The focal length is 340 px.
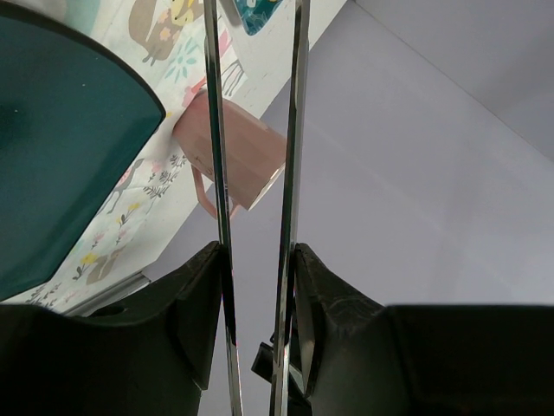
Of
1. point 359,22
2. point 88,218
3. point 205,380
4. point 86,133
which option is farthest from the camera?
point 359,22

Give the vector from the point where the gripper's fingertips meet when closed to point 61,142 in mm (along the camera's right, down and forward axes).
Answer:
(-113, -56, 41)

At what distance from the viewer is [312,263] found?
0.113 m

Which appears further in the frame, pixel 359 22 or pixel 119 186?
pixel 359 22

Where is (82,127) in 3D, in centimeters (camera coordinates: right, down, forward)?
(-10.9, -4.8, 19.6)

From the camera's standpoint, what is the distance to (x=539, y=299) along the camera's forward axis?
2.399 feet

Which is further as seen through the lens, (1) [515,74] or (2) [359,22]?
(2) [359,22]

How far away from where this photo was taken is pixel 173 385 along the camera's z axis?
0.250 feet

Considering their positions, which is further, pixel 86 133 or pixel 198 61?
pixel 198 61

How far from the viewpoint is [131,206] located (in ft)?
1.266

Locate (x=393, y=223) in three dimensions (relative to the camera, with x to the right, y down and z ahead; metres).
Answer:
(0.269, 0.026, 0.742)

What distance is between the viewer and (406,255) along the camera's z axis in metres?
0.745

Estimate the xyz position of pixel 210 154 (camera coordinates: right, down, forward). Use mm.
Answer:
(-58, -55, 329)

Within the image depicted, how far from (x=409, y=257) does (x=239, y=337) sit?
16.84 inches

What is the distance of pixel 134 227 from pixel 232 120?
0.701 ft

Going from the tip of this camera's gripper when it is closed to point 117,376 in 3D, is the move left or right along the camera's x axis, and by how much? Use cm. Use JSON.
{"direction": "left", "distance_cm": 2.0}

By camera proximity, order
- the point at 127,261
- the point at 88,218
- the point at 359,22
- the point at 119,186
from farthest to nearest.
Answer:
the point at 359,22 → the point at 127,261 → the point at 119,186 → the point at 88,218

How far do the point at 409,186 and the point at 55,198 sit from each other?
0.678 meters

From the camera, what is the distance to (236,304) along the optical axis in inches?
30.91

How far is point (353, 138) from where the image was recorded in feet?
2.405

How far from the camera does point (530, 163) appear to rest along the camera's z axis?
708 mm

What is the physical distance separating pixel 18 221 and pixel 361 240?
0.654 meters

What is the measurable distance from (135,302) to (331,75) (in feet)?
2.409

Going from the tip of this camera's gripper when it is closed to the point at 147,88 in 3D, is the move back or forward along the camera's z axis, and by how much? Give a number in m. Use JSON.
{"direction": "forward", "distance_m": 0.067}

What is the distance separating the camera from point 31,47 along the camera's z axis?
131mm

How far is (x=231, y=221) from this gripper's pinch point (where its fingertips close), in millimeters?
622

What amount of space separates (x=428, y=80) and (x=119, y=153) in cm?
68.4
